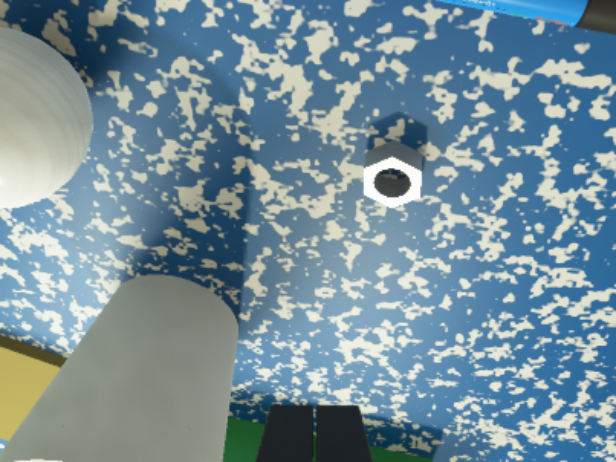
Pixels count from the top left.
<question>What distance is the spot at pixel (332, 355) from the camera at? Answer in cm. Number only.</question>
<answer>32.6</answer>
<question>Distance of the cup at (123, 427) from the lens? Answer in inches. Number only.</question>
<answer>9.6</answer>
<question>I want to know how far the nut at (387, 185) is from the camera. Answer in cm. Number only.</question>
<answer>24.8</answer>
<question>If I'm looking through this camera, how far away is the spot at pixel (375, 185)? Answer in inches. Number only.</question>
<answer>9.6</answer>
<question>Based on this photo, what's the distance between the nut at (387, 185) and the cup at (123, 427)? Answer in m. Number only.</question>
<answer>0.123</answer>
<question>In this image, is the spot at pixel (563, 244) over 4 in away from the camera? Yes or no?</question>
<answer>Yes</answer>
